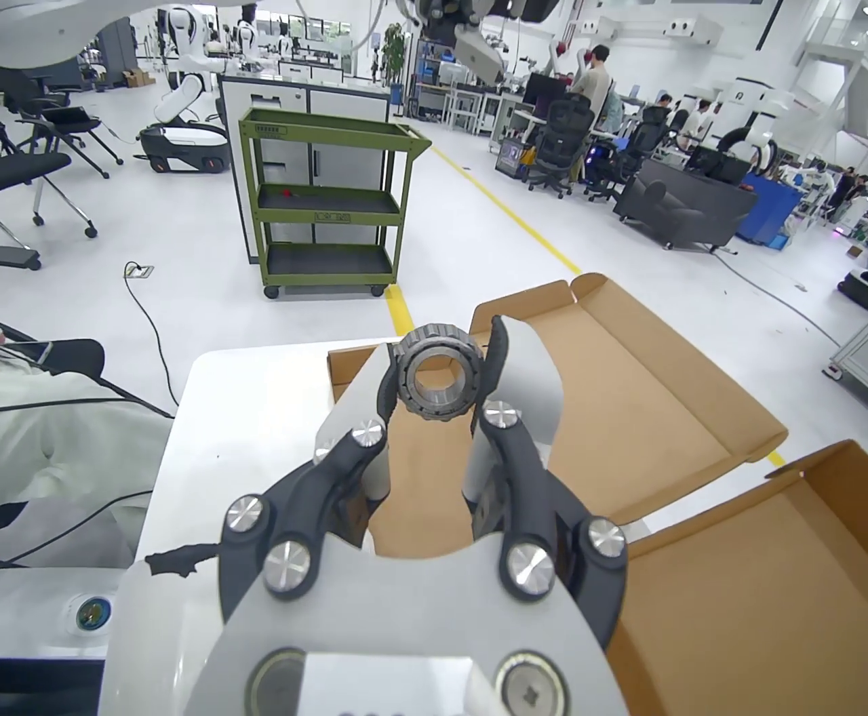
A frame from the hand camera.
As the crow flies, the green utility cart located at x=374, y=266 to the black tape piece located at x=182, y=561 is 150.4 centimeters.
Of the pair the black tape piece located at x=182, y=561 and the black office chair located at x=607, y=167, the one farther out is the black office chair.
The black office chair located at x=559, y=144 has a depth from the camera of 308.1 centimeters.
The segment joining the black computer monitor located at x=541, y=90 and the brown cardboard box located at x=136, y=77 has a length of 549.2 centimeters.
